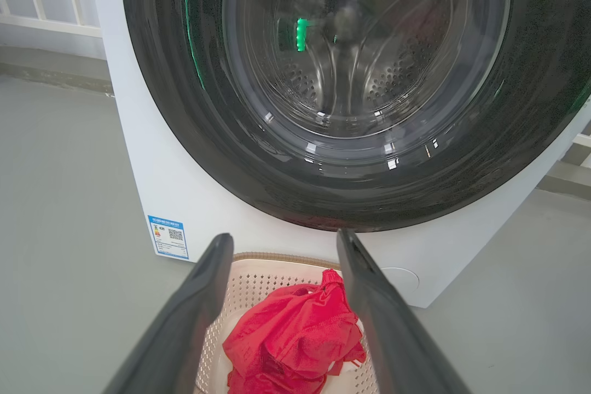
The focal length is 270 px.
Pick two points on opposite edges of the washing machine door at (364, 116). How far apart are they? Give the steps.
Actual span ~ 43.5 cm
Edge pixels: (162, 116), (575, 116)
Span in pixels = 575 - 162 = 413 px
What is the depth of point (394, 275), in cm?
47.6
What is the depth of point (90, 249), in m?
0.535
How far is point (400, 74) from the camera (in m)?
0.300
